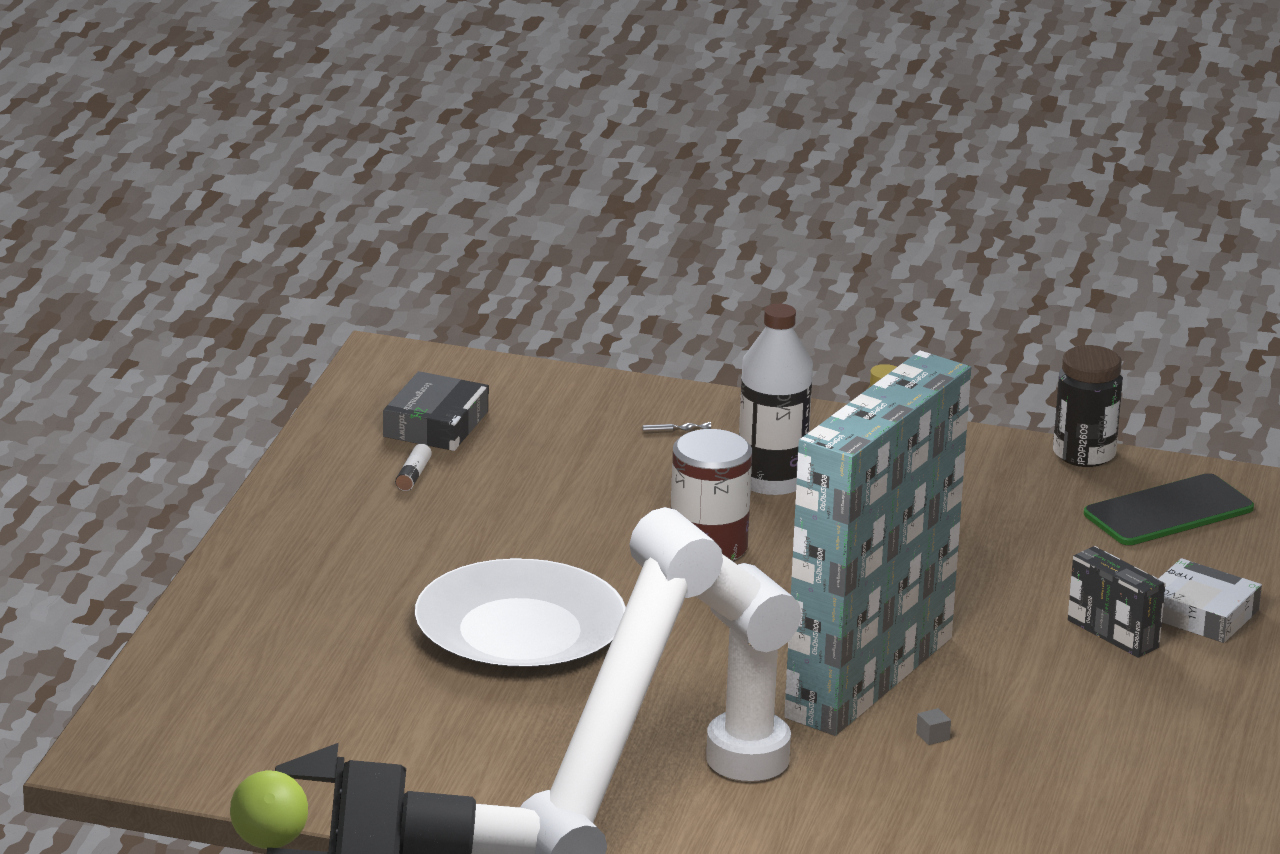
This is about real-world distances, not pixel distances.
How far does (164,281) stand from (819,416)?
98.81 inches

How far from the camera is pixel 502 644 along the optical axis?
157.77 inches

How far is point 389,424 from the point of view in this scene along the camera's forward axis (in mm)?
4348

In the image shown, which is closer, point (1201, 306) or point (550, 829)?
point (550, 829)

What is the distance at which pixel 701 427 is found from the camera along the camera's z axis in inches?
172.60

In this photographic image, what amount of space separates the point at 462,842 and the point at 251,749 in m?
0.340

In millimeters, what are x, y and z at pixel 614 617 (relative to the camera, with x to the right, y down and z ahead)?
(-23, 173, 4027)

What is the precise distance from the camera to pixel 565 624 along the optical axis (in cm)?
404.2

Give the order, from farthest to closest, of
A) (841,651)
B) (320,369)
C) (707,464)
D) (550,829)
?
(320,369) → (707,464) → (841,651) → (550,829)

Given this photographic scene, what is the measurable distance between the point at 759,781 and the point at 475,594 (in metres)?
0.388

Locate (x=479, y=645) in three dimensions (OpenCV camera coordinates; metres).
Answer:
(-0.145, 0.197, 4.005)

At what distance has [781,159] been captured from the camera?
23.675ft

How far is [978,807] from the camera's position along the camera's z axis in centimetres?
379.9

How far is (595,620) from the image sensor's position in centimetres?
403.8

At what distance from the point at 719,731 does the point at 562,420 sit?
64.8cm

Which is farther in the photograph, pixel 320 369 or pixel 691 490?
pixel 320 369

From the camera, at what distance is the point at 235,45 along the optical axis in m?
7.562

